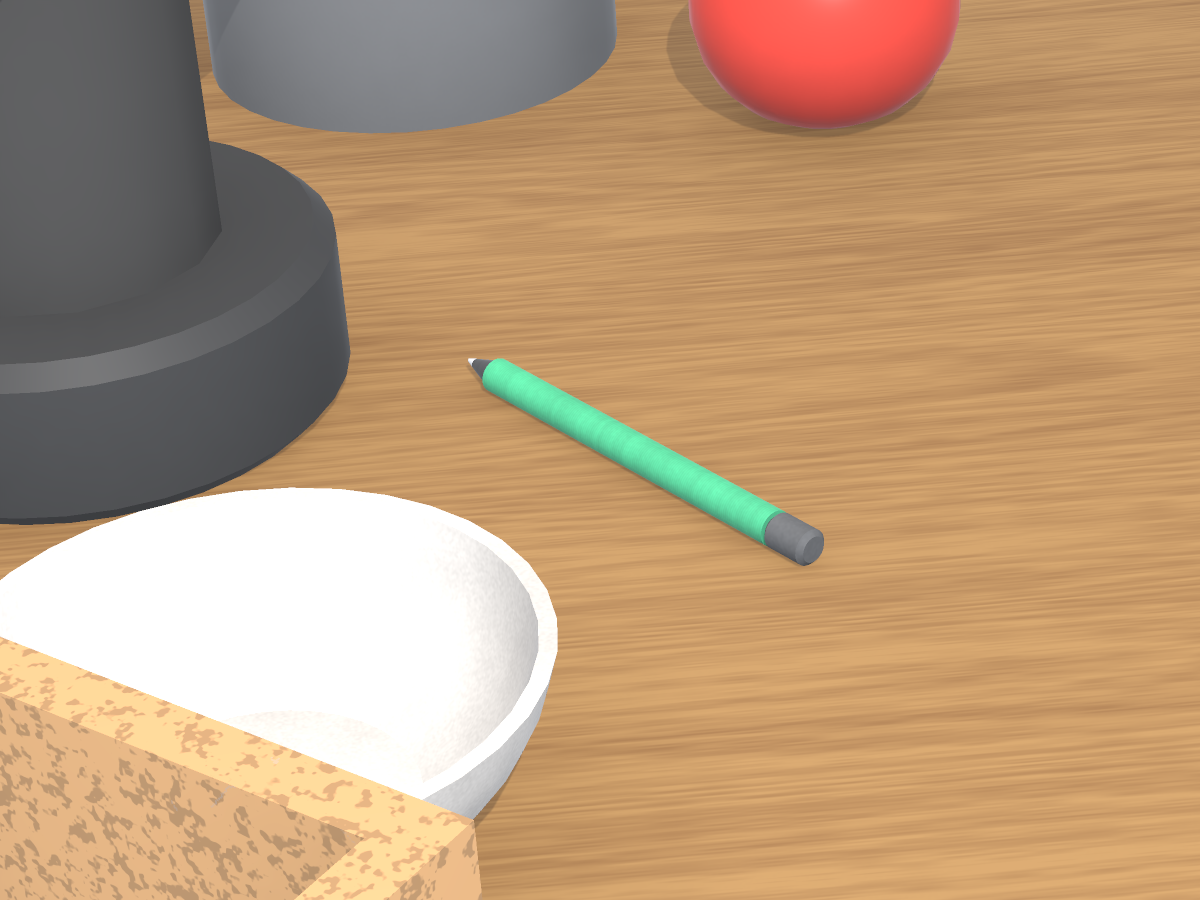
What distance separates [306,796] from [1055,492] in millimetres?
226

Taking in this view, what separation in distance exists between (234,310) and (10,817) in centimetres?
17.8

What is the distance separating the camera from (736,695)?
50.5cm

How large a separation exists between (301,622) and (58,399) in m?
0.074

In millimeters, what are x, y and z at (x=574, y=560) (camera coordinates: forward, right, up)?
(544, -5, -20)

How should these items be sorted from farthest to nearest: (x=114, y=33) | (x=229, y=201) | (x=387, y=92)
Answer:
(x=387, y=92), (x=229, y=201), (x=114, y=33)

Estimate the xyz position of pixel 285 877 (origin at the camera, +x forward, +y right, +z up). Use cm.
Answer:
(37.0, -3.9, -5.3)

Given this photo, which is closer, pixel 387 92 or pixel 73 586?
pixel 73 586

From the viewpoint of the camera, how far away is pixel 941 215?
65.3cm

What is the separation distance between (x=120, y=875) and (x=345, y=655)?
0.381 ft

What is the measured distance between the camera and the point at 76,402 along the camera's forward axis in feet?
1.802

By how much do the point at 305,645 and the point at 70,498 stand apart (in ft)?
0.250

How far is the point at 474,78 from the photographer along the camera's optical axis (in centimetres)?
70.4

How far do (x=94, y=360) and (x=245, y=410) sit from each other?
0.106 feet

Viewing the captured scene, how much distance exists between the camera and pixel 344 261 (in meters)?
0.652

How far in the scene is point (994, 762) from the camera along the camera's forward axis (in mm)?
485

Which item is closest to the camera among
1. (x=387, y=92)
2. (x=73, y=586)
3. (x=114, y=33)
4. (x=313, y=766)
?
(x=313, y=766)

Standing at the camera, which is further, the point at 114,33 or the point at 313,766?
the point at 114,33

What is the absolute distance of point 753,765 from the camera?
48.8 cm

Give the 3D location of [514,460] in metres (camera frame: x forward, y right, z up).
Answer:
(0.576, -0.016, -0.002)

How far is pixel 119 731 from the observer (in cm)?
37.9

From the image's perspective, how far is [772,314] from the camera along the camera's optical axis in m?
0.619
